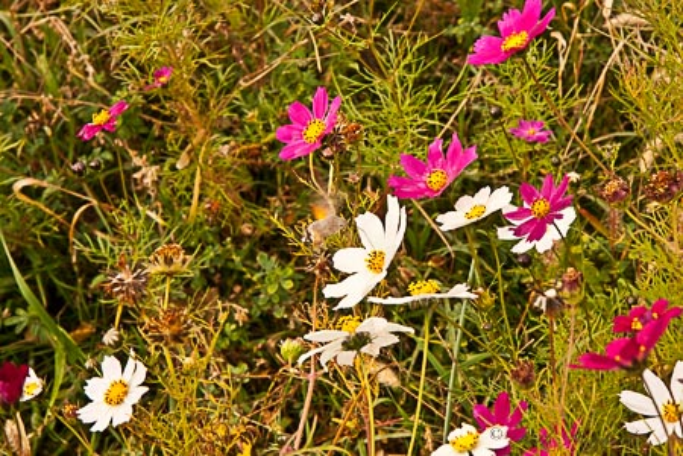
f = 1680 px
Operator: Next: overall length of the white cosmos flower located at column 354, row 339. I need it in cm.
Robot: 7.3 cm
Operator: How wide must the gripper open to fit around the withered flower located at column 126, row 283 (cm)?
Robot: 2.8 cm
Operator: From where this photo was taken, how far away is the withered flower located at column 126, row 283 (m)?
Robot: 1.163 m
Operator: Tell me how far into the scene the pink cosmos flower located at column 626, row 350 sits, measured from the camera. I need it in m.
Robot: 0.922 m
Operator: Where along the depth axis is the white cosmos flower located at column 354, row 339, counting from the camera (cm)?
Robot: 103.8 cm
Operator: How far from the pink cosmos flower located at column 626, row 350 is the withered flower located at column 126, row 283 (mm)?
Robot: 390 mm
